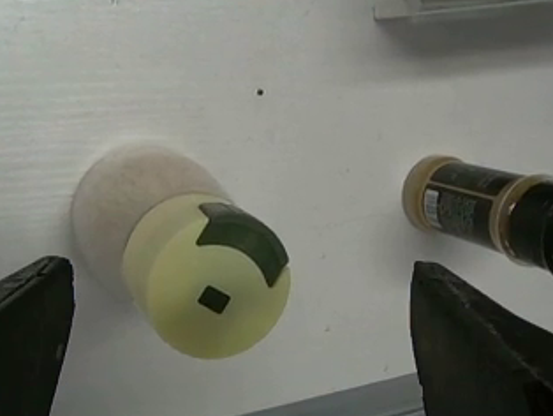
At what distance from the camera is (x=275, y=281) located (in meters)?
0.219

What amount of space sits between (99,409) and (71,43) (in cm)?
16.5

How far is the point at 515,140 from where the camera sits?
385 millimetres

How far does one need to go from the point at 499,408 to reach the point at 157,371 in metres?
0.252

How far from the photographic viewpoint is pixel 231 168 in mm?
321

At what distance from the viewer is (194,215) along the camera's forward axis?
0.692ft

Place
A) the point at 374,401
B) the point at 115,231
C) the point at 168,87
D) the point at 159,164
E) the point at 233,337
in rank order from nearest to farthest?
the point at 233,337, the point at 115,231, the point at 159,164, the point at 168,87, the point at 374,401

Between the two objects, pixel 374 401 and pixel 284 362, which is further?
pixel 374 401

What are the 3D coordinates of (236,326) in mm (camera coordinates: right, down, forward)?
(-12, 37, 217)

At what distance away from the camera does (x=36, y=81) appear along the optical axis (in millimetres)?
279

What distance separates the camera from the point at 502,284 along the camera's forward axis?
1.320 ft

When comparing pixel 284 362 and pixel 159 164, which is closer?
pixel 159 164

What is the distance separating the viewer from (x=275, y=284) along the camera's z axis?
0.219 meters

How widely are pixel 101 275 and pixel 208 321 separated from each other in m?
0.071

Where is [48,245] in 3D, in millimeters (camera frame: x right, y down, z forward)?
(-97, 16, 294)

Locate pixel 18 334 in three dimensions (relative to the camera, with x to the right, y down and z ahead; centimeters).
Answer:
(-4.4, 2.1, 11.7)

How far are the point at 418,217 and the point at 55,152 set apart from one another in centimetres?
18.1

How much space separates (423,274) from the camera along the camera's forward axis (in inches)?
5.46

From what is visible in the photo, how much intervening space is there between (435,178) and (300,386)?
4.99 inches

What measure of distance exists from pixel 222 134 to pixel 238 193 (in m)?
0.029

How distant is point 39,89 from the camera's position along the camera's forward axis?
0.280 m

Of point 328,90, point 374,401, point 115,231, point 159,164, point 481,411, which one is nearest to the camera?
point 481,411

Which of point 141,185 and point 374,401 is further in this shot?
point 374,401
